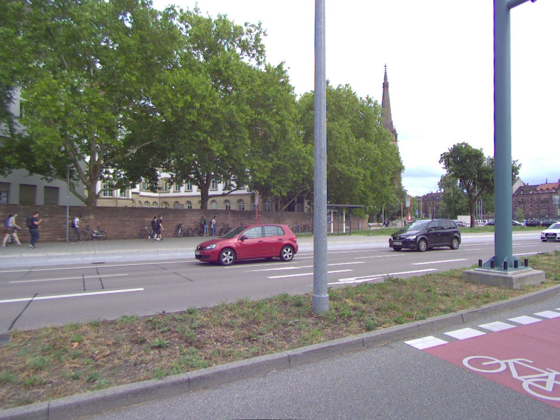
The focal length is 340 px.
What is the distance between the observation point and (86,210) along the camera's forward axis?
22.2m

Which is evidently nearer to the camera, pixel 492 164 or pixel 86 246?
pixel 492 164

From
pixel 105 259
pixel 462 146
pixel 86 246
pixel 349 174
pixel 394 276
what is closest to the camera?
pixel 394 276

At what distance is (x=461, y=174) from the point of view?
154 feet

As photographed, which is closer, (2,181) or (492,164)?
(492,164)

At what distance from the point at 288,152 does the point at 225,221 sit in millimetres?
8371

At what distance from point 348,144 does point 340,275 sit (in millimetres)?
29092

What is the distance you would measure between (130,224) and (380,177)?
40560mm

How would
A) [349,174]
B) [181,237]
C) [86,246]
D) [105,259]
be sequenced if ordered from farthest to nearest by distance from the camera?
[349,174] → [181,237] → [86,246] → [105,259]

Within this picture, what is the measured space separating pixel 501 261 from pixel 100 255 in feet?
49.9

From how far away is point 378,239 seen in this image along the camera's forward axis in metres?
25.4

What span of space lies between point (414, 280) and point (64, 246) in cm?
1658

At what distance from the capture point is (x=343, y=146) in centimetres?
3249

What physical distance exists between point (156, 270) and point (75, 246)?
9.12 m

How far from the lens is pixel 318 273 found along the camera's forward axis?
30.9ft

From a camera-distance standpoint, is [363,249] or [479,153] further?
[479,153]

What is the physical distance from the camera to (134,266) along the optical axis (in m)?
11.5

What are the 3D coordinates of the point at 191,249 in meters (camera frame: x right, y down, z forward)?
(-4.69, 2.01, 18.14)

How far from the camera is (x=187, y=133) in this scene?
20170 mm

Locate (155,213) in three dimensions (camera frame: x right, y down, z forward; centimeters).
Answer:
(-941, 27, 2563)

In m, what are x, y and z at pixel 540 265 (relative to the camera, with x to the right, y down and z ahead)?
(6.90, 1.42, 9.38)

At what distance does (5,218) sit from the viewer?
57.8ft

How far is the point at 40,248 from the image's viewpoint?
16.0 meters
